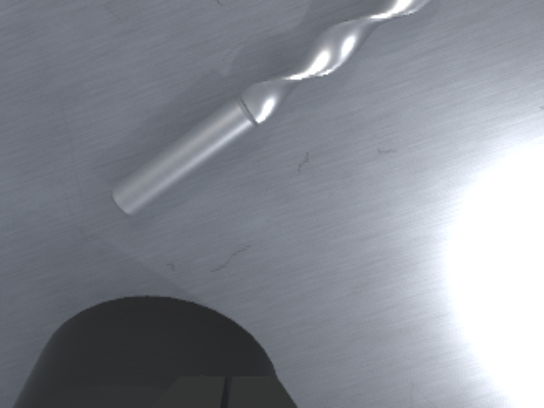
camera range to the spot at pixel (239, 173): 21.0 cm
shallower of the spot at pixel (342, 360) and the spot at pixel (276, 22): The spot at pixel (276, 22)
est. distance the spot at pixel (350, 135) to the spot at pixel (239, 173): 3.8 cm
the spot at pixel (120, 312) to the spot at pixel (415, 224) straight line: 10.7 cm
the spot at pixel (415, 224) depth (from camera): 21.7 cm
3D distance between the spot at pixel (276, 22) and the spot at pixel (115, 186): 7.2 cm
depth at the spot at pixel (120, 312): 22.2 cm
sensor-to-spot at pixel (115, 186) distance: 20.5 cm
